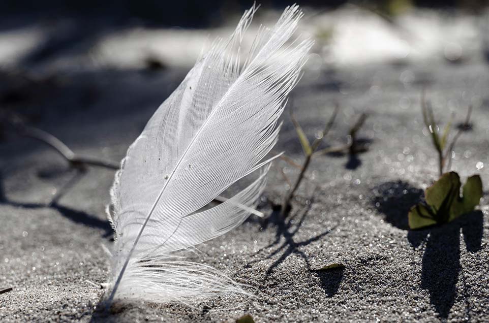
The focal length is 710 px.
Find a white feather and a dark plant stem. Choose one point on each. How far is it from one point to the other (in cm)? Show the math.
White feather: pixel (200, 164), depth ≈ 19.2 cm
Dark plant stem: pixel (59, 147), depth ≈ 29.7 cm
Offset in the image plane ≈ 6.6 cm
Depth offset = 29.7 - 19.2 = 10.5 cm
Distance = √(offset in the image plane² + depth offset²) = √(6.6² + 10.5²) = 12.4 cm
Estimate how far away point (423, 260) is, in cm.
18.9
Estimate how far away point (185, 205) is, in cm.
19.0
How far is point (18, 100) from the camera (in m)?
0.372
